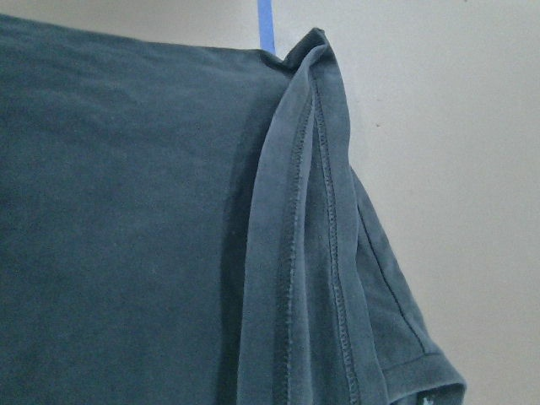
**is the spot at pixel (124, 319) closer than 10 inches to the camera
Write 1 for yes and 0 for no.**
1

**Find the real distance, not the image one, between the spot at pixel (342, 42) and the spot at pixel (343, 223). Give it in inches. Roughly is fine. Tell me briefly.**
That's roughly 5 inches.

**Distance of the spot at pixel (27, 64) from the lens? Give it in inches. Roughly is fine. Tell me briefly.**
I'd say 8 inches.

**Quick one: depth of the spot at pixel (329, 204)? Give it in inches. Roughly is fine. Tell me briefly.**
Depth: 9 inches.

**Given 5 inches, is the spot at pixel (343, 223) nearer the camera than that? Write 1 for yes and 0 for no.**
0

